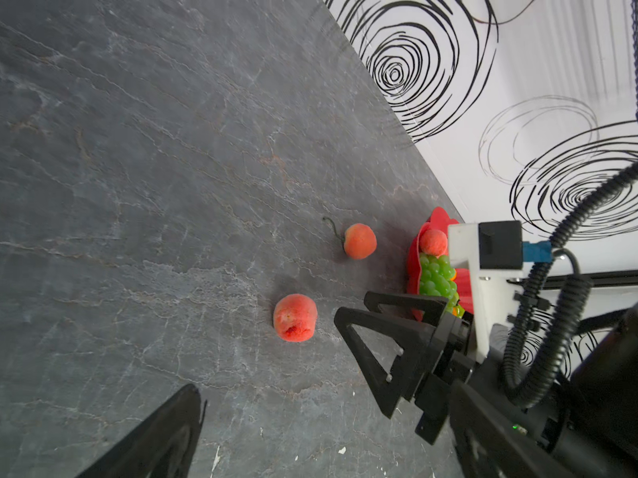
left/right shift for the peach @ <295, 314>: Left 2.5 centimeters
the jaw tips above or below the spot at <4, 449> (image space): Above
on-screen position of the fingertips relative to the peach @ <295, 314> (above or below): Below
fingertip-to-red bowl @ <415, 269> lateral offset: Right 13.6 centimeters
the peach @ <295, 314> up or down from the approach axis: Down
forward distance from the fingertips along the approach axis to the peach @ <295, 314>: 12.7 centimeters
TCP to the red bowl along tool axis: 27.6 centimeters
